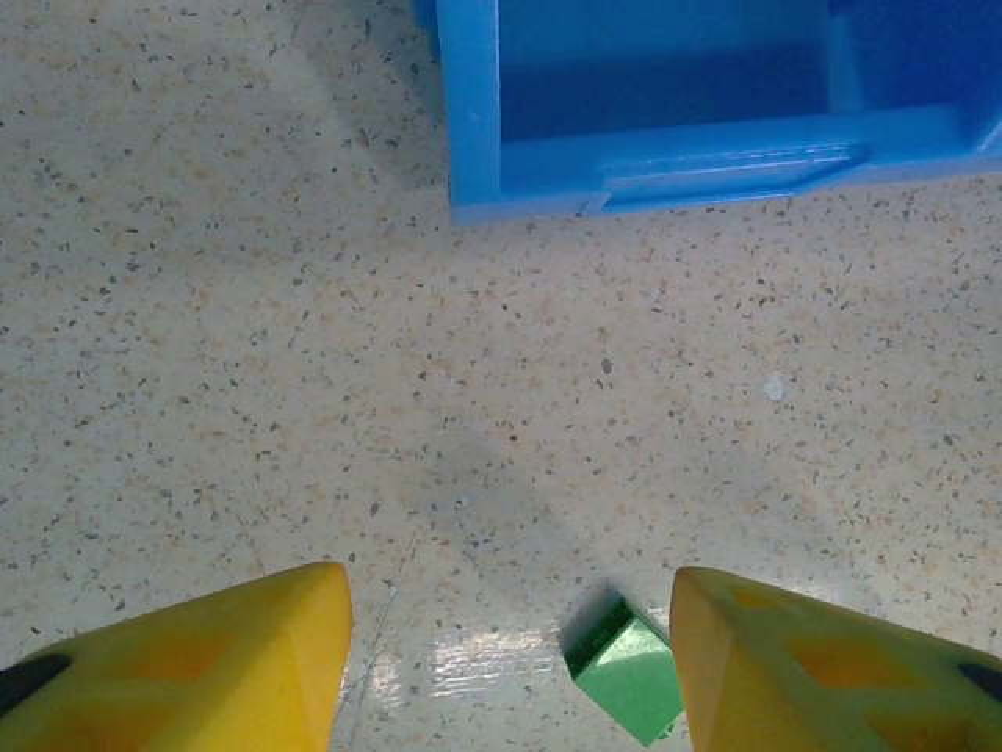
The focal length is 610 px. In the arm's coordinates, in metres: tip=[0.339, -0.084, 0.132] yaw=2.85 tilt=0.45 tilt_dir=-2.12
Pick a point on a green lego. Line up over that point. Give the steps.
Green lego: at (625, 676)
Spot straight below the gripper: (468, 460)
Gap right in the picture ≈ 0.053 m
Gap up in the picture ≈ -0.073 m
Picture right, in the arm's axes = (cos(yaw), sin(yaw)) = (cos(2.85), sin(2.85)) = (-0.958, 0.287)
Picture up, in the arm's axes = (-sin(yaw), cos(yaw)) = (-0.287, -0.958)
Move = gap right × picture right + gap up × picture up = 0.053 × (-0.958, 0.287) + (-0.073) × (-0.287, -0.958) = (-0.030, 0.085) m
Goal = tip + move = (0.339, -0.084) + (-0.030, 0.085) = (0.309, 0.001) m
Distance to move = √((-0.030)² + 0.085²) = 0.090 m
Lined up before the move (within 0.02 m)? 0.090 ≥ 0.02, so no
